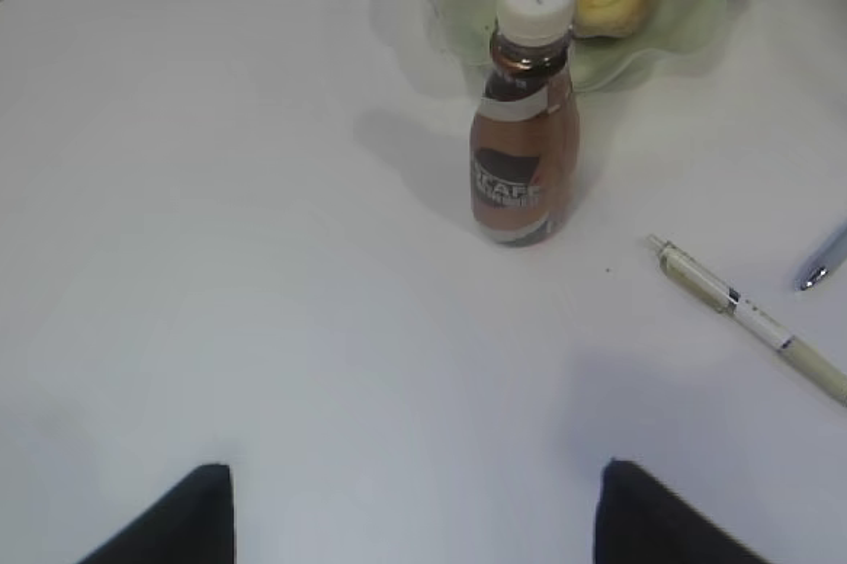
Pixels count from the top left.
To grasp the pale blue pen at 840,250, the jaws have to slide right.
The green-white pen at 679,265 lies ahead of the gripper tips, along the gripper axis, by 0.297 m.
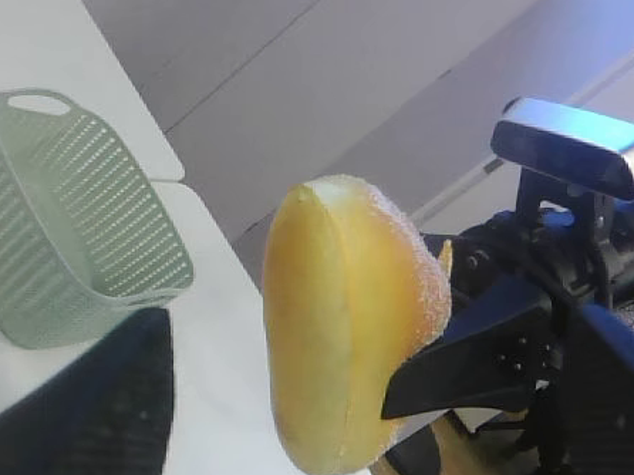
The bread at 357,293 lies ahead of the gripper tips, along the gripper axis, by 0.118 m.
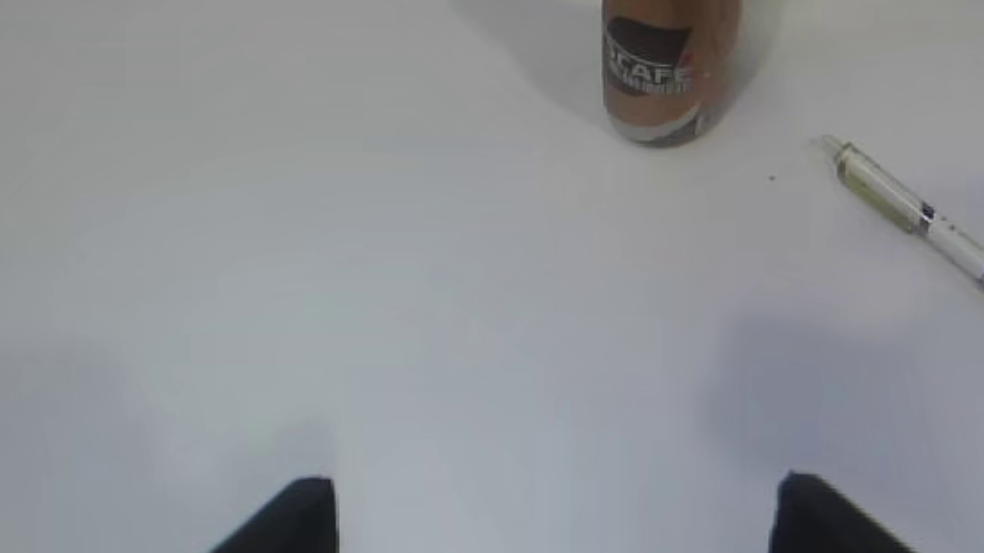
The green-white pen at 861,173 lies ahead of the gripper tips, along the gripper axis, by 0.301 m.
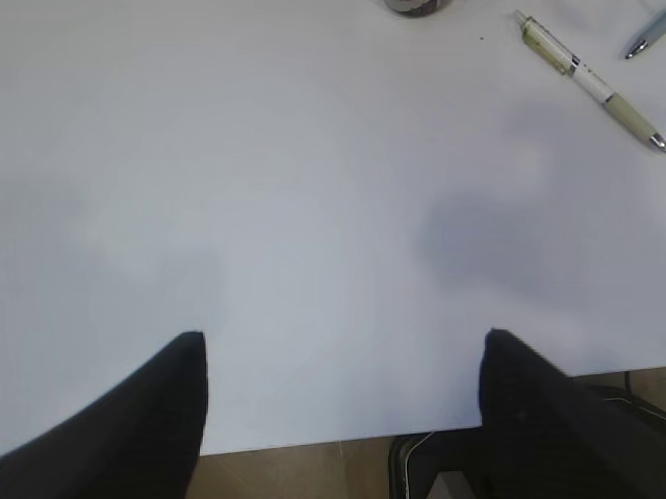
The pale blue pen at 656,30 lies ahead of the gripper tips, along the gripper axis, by 0.304 m.
